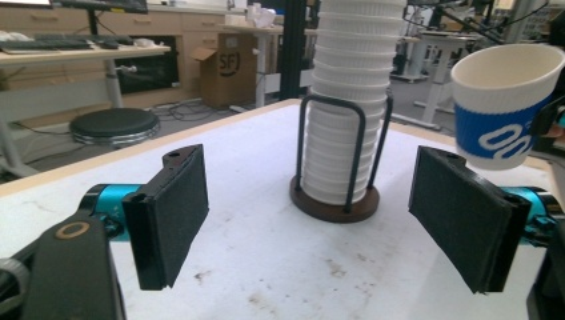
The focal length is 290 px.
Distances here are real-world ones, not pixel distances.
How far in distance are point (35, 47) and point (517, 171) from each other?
5.376ft

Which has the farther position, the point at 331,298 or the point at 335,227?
the point at 335,227

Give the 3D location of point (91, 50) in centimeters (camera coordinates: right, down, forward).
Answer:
(-87.2, -50.0, 130.7)

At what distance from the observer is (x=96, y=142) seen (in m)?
1.032

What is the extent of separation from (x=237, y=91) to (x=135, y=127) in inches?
68.13

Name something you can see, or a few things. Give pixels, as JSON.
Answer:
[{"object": "wire holder", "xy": [347, 160]}]

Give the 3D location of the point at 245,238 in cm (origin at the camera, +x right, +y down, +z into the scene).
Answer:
(-3.6, 7.6, 28.0)

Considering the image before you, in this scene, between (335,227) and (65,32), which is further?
(65,32)

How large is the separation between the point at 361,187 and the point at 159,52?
1.516m

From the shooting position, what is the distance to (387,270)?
254 mm

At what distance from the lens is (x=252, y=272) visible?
24.3cm

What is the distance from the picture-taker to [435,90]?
2.554 meters

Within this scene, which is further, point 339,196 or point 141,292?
point 339,196

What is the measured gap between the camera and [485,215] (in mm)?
68

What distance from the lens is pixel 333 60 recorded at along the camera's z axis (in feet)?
0.862

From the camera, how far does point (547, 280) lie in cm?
6.2

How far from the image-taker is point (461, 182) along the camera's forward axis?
0.252 feet

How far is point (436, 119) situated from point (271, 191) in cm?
302.1
